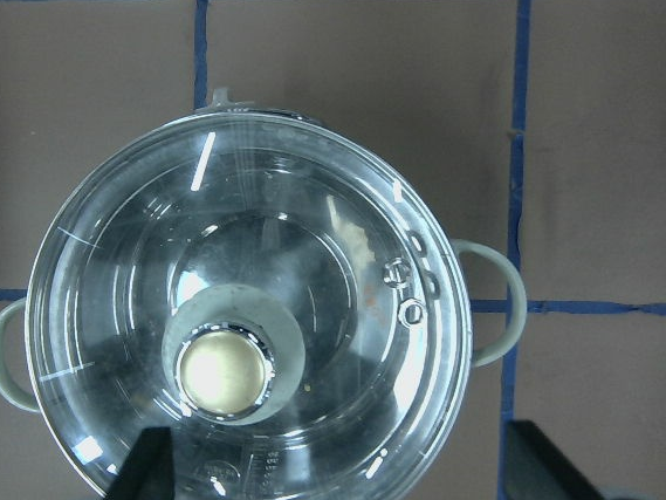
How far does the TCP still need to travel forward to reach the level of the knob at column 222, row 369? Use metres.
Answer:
Approximately 0.074 metres.
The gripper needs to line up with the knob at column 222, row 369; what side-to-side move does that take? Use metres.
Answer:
0.043 metres left.
